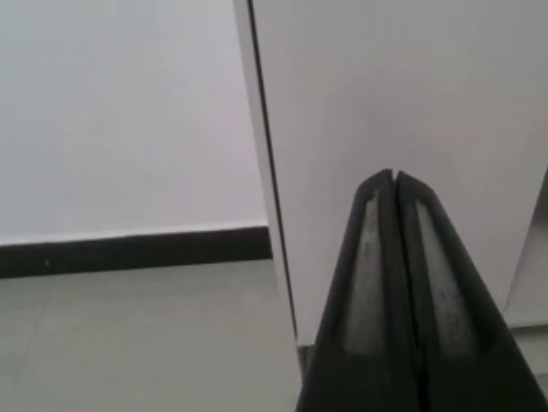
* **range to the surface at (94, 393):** 67.3 cm
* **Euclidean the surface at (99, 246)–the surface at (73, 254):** 4.1 cm
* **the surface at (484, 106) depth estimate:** 34.5 cm
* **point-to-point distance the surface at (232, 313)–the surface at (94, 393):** 18.5 cm
